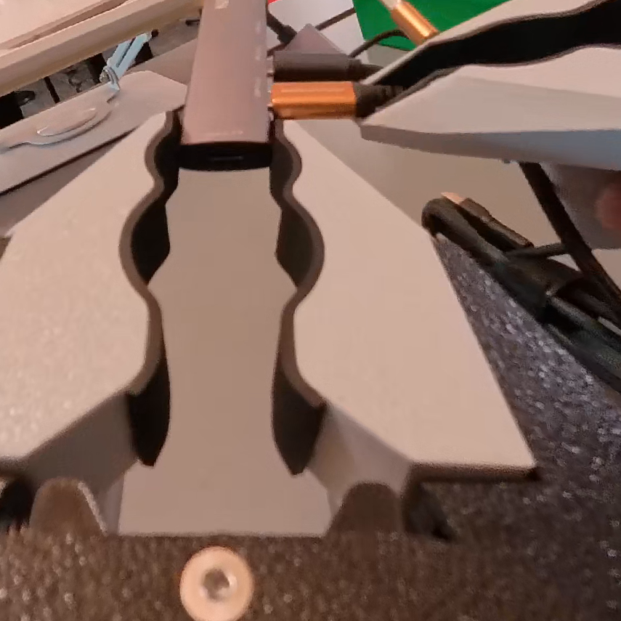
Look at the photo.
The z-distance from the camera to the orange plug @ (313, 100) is 0.140 metres.
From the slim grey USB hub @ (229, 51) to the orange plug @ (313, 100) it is 0.033 metres.
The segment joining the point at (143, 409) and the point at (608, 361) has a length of 0.189 metres.
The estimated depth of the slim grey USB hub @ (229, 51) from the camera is 0.152 metres.
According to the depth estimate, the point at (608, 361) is 0.222 metres from the camera.
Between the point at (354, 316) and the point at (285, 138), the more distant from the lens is the point at (285, 138).
